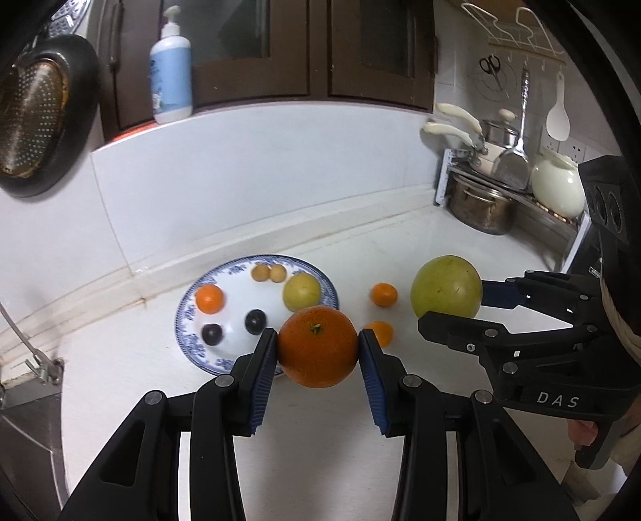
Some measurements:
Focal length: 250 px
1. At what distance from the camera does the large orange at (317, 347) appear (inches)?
Roughly 4.0 inches
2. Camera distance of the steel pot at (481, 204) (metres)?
Roughly 0.471 metres
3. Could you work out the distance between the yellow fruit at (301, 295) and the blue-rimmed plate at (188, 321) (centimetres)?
Roughly 15.5 centimetres
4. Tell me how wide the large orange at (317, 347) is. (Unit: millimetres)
Roughly 37 millimetres
